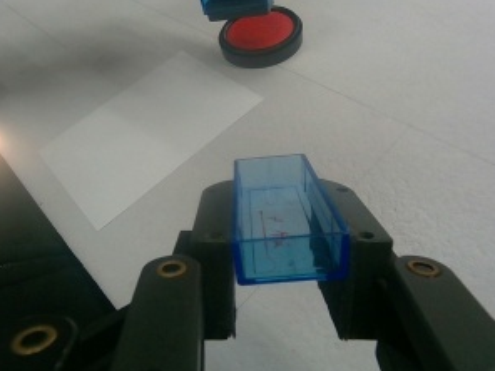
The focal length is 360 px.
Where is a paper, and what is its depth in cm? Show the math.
Pixel: (134, 139)
Opposite edges: (68, 191), (217, 72)
Apparent size = √((217 − 68)² + (191 − 72)²) = 191 px
Real size ≈ 14.5 cm
Depth = focal length × real size ÷ apparent size = 360 × 14.5 ÷ 191 = 27.3 cm
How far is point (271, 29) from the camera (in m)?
0.294
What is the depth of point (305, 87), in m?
0.266
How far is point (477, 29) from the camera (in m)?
0.268
